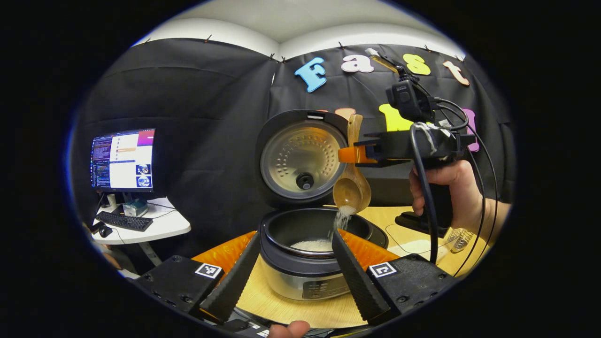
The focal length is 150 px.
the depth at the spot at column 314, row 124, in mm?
254
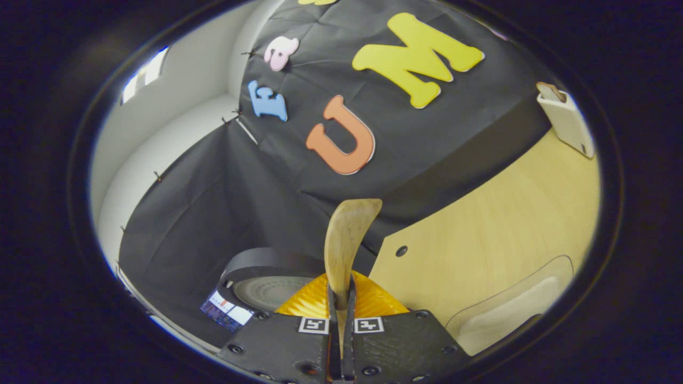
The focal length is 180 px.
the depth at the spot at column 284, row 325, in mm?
61
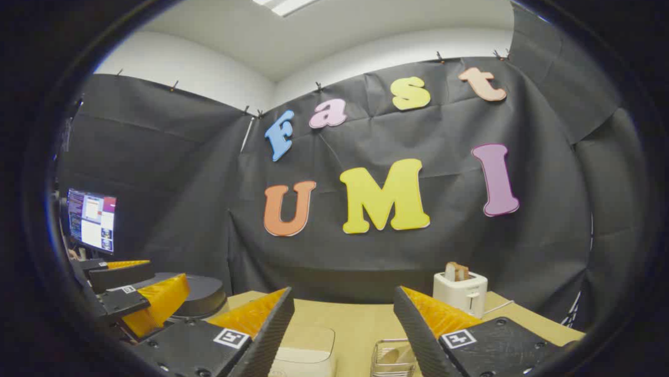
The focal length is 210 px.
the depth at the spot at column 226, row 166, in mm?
1113
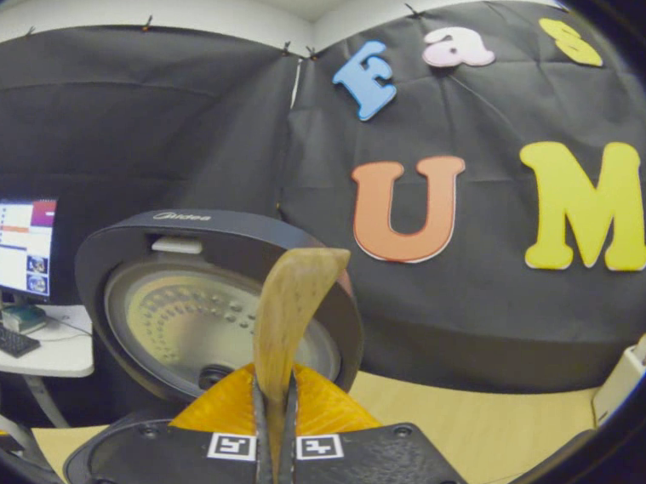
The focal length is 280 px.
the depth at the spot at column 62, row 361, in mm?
389
